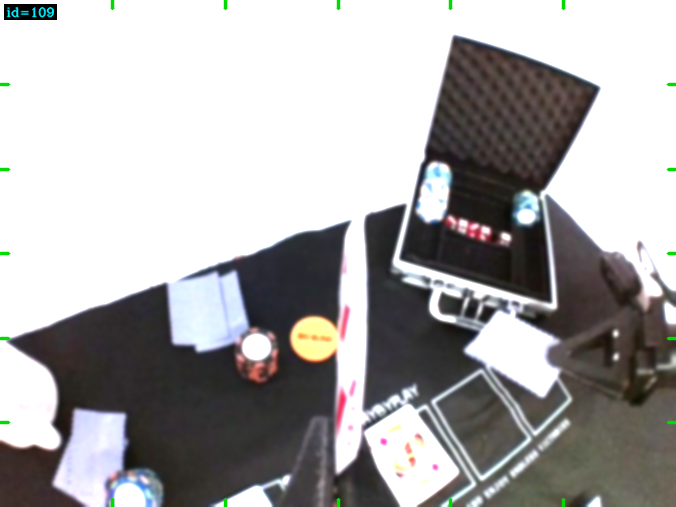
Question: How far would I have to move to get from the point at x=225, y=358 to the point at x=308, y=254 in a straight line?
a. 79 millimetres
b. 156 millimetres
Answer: b

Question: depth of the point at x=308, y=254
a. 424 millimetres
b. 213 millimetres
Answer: a

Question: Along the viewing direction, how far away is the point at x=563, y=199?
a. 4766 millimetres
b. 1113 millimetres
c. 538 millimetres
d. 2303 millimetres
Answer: c

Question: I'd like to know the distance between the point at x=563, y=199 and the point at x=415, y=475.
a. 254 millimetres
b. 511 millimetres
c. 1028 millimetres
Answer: b

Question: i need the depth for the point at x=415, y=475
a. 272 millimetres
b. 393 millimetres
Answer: a

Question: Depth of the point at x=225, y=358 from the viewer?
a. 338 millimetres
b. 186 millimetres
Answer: a

